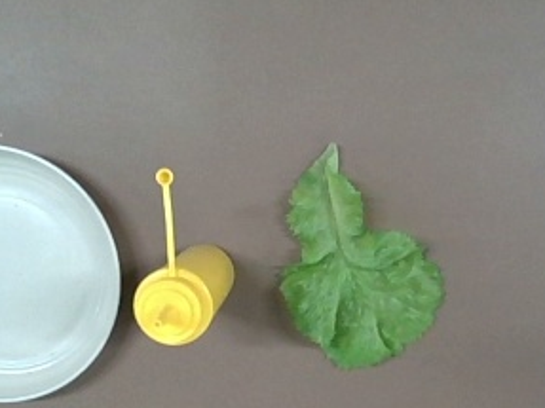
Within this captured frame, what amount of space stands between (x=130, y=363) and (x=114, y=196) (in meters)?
0.134

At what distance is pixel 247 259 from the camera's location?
1.900 ft

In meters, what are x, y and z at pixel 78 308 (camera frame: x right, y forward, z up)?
(-0.152, 0.578, -0.083)

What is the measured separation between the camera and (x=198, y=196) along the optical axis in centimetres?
57.8

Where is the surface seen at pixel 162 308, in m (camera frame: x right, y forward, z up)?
(-0.064, 0.427, -0.061)

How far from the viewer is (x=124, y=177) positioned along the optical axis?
1.905 feet

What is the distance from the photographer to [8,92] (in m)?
0.582

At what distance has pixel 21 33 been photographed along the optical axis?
22.82 inches

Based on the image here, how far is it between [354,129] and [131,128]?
0.170m

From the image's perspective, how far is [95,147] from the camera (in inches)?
22.86

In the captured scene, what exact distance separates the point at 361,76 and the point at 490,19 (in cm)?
10.4

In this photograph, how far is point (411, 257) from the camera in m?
0.559

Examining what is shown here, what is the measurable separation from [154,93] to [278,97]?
0.308 ft

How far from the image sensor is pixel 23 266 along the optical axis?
0.583 metres

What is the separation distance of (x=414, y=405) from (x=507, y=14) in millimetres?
309

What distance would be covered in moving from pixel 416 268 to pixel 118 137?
0.820ft

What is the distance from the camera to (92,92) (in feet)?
1.899

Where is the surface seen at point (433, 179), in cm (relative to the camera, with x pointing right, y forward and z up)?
(12.5, 56.8, 1.8)
